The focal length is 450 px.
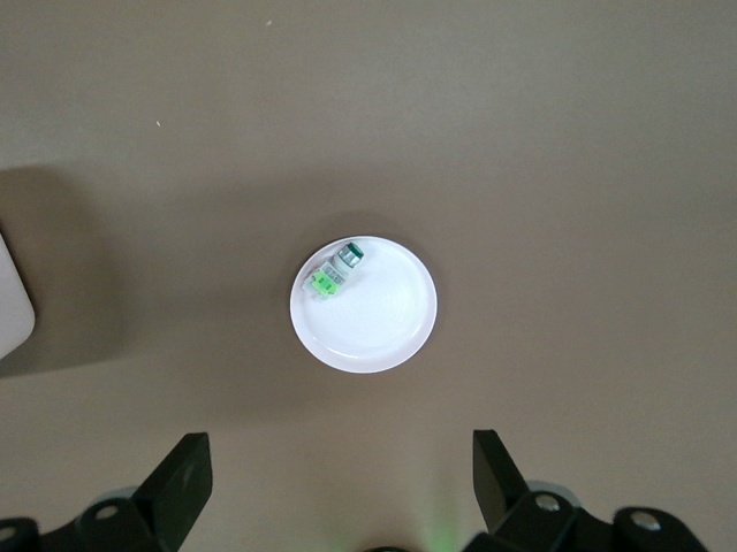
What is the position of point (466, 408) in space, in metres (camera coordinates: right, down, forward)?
(0.136, 0.186, 0.632)

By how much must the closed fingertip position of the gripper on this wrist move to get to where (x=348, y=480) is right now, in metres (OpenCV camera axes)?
(-0.023, 0.244, 0.501)

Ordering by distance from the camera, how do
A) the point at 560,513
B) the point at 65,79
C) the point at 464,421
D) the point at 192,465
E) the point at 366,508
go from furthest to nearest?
the point at 366,508 → the point at 464,421 → the point at 65,79 → the point at 192,465 → the point at 560,513

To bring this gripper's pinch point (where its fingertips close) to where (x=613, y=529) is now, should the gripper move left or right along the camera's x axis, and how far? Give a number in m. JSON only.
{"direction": "right", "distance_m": 0.065}

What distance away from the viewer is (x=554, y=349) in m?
0.607

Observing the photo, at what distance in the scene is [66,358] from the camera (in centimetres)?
59.1

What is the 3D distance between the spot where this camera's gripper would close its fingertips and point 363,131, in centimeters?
41.9

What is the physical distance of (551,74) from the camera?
50.1 cm

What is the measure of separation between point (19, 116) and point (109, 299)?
0.230 m

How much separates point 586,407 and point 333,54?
0.578m

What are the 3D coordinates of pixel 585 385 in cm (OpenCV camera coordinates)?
(30.3, 15.3, 62.6)

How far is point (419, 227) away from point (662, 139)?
306 mm

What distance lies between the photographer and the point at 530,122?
51.6 cm

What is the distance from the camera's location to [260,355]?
0.598 metres

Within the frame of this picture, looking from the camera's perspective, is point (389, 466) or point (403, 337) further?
point (389, 466)

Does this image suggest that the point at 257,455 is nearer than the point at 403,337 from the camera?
No

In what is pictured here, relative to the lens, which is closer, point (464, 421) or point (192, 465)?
point (192, 465)

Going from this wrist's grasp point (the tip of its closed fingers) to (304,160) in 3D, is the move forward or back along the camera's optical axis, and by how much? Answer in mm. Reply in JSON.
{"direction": "forward", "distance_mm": 359}

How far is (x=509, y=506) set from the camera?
0.369 feet

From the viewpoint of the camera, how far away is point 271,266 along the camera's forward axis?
1.842ft

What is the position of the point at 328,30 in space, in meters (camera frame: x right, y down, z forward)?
(-0.046, -0.270, 0.482)

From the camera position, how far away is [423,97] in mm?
505

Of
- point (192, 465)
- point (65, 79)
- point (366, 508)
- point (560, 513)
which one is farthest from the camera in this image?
point (366, 508)

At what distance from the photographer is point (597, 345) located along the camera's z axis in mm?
607

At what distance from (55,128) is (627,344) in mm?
766

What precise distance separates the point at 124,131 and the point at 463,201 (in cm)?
40.4

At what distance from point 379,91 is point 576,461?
0.596 metres
